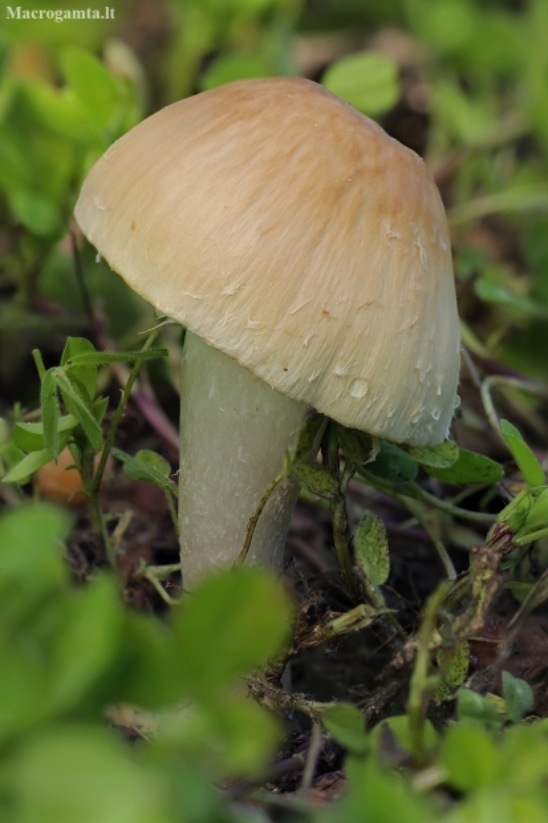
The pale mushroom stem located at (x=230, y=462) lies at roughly 7.1 inches from the camera.
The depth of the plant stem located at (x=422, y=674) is 5.4 inches.
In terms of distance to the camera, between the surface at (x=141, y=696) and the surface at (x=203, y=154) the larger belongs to the surface at (x=203, y=154).
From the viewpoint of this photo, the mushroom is 6.1 inches away.
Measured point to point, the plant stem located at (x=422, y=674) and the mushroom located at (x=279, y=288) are 1.8 inches apart.
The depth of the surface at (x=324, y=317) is 6.1 inches.
